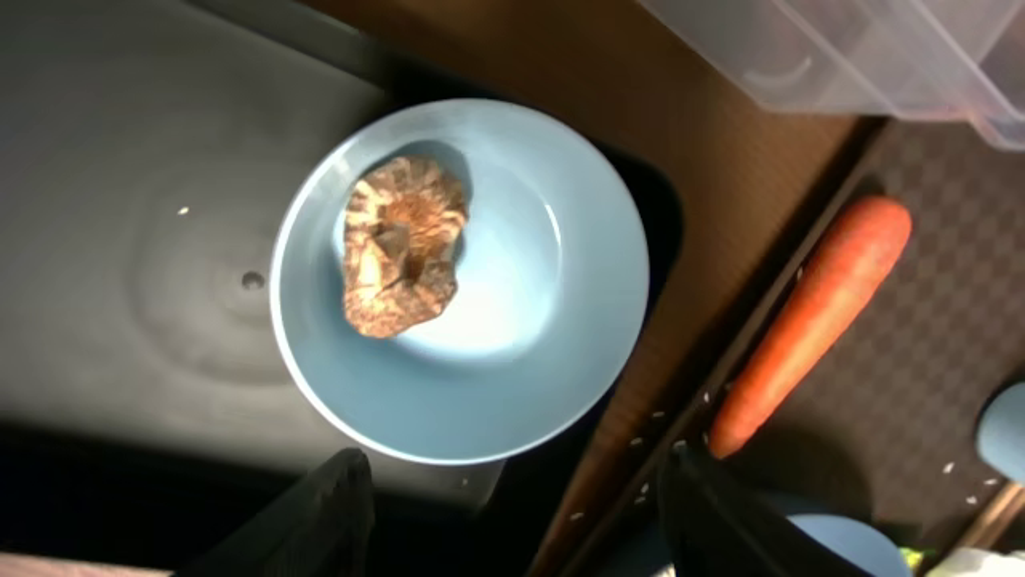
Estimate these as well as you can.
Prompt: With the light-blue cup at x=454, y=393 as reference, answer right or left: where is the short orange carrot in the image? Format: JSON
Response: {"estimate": "right"}

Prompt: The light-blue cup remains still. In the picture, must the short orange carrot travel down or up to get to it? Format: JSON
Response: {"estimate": "down"}

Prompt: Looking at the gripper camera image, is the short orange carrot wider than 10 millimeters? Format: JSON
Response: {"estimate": true}

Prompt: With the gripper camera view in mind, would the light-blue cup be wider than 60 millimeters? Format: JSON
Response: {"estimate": true}

